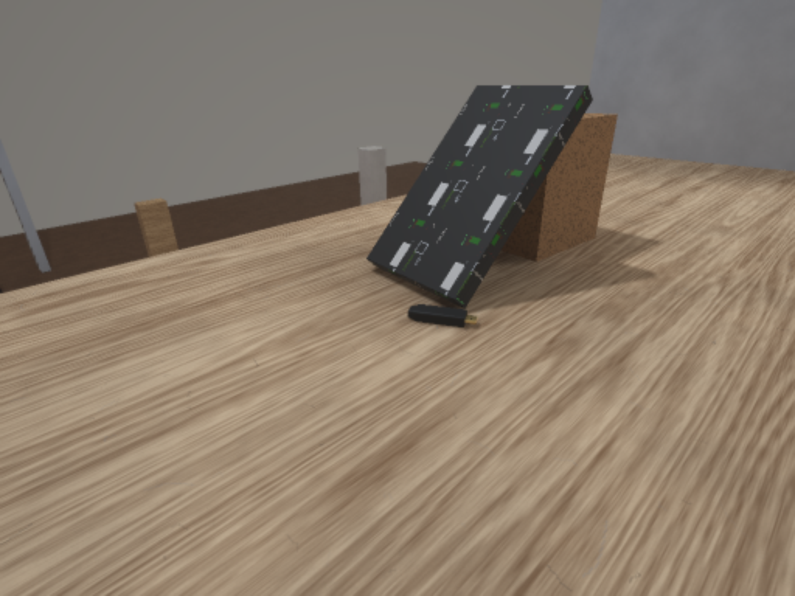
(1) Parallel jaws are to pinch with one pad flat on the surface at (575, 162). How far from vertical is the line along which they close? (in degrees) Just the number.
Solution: 90
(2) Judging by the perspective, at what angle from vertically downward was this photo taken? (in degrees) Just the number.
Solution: 64
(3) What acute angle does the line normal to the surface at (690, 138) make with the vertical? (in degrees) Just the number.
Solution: 90
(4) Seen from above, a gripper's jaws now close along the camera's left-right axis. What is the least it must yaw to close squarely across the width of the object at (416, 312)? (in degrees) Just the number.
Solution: 72
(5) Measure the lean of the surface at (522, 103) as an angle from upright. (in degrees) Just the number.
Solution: 44
